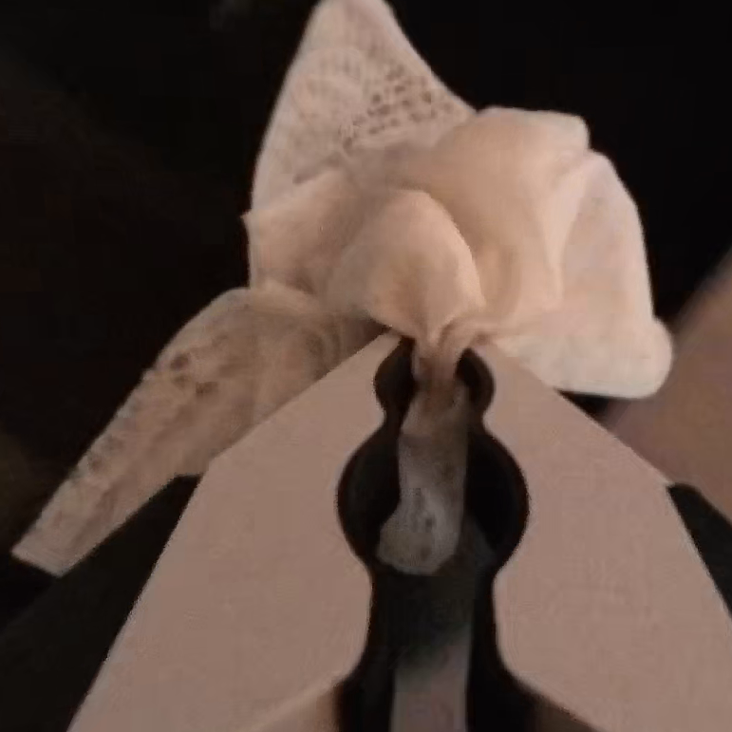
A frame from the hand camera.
Of the point at (312,295) and the point at (123,144), the camera is closer to the point at (312,295).
For the point at (260,307) versus the point at (511,272), closer to the camera is the point at (511,272).
The estimated distance from the point at (422,497) to the point at (260,307) is 48 mm.
The point at (477,668) and the point at (123,144) sit about 143 mm from each other.
Between the point at (557,153) and the point at (477,668), the more distant from the lens is the point at (557,153).
Along the camera's viewing axis, the point at (422,497) is 136 mm out.
The segment joining the point at (557,153) and the point at (312,295) has a length of 52 mm.
